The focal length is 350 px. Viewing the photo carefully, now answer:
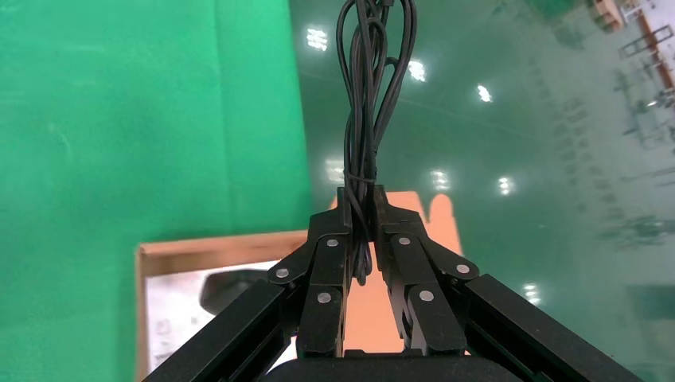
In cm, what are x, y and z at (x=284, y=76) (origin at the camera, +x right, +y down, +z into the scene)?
(-7.9, -17.1, 49.7)

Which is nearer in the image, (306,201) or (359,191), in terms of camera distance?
(359,191)

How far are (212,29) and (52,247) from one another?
315 millimetres

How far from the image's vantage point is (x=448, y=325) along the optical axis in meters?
0.08

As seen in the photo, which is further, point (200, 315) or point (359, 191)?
point (200, 315)

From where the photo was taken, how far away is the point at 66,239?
0.30 metres

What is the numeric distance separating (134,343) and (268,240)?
0.493ft

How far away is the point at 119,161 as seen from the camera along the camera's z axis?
346 millimetres

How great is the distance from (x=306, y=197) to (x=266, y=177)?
0.193ft

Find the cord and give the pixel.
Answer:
(370, 95)

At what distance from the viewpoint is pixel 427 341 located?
0.07 m

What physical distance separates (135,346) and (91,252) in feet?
0.31

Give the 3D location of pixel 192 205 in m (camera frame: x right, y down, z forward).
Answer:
(-0.159, 0.012, 0.374)

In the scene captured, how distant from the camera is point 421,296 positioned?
8.8 cm

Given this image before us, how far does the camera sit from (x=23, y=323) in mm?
274

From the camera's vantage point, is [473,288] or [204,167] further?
[204,167]

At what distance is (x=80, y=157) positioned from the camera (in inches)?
12.91

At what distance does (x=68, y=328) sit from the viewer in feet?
0.94
